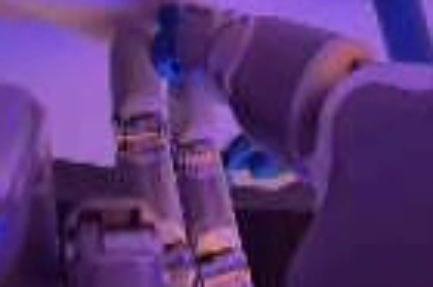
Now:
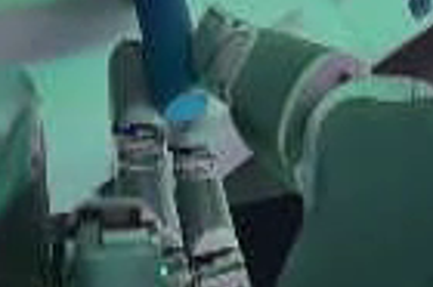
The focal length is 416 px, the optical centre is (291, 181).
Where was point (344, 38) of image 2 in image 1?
out of view
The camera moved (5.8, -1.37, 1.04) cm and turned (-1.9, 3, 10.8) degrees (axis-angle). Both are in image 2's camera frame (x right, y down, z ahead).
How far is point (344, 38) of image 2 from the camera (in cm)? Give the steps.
In image 1: out of view, so can't triangulate
Estimated depth ≈ 25.8 cm
